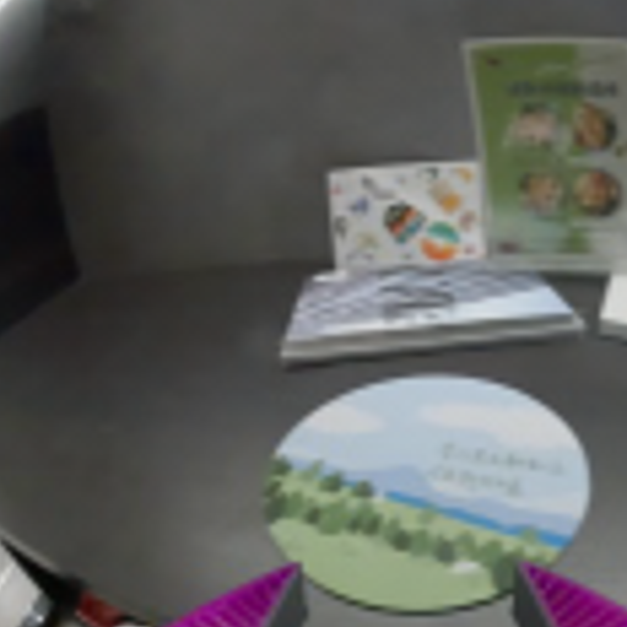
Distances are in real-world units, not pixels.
(1) How far are the spot at [494, 256] and the spot at [575, 499] from each other? Tell me briefly.
Solution: roughly 0.411 m
(2) What's the extra depth of the spot at [62, 343] beyond the grey table located at [121, 462]? Tell me briefly.
Solution: Estimated 0.326 m.
(3) From the camera, how far is the small card located at [402, 213]? Tell me briefly.
Solution: Around 0.653 m.
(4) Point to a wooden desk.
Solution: I don't see the wooden desk anywhere in the frame.
(5) Work out how far the round mat located at [440, 489] is from the camera's viewpoint. Tell me briefly.
Solution: Roughly 0.272 m from the viewpoint.
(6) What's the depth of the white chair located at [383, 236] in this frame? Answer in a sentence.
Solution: This photo doesn't show any white chair.
(7) Distance between the flat booklet located at [424, 310] and the spot at [462, 116] please
Answer in a sentence.
Solution: My estimate is 0.308 m.
